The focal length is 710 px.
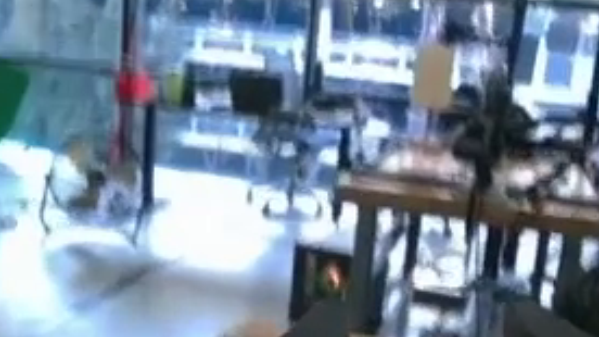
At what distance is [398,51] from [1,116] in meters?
2.385

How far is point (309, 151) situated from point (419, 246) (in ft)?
4.511

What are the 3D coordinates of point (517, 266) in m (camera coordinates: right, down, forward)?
(0.904, 0.404, 2.822)

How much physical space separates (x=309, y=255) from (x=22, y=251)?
1913 millimetres

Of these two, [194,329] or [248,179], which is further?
[248,179]

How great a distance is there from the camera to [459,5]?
13.327 ft

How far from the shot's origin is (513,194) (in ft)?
6.228

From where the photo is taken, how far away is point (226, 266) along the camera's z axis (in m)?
3.791

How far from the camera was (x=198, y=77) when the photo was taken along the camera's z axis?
4.205m

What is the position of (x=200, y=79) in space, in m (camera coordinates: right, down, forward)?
(-0.562, -0.511, 4.202)

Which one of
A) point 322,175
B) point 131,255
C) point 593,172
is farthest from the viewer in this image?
point 322,175

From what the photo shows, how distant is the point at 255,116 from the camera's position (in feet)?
13.477

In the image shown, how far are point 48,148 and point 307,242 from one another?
2492 mm

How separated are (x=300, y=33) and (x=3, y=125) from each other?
1.846 m

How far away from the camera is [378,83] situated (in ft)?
13.652

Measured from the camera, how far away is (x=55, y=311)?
3010 millimetres

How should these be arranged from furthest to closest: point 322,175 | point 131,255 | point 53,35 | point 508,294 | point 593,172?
point 53,35 → point 322,175 → point 131,255 → point 508,294 → point 593,172

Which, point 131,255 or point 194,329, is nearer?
point 194,329

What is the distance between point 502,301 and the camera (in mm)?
2640

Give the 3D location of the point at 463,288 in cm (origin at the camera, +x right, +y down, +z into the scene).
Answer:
(66.7, 48.5, 278.5)

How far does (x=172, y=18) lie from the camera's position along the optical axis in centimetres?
449.5

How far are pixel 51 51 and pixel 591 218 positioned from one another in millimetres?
3822
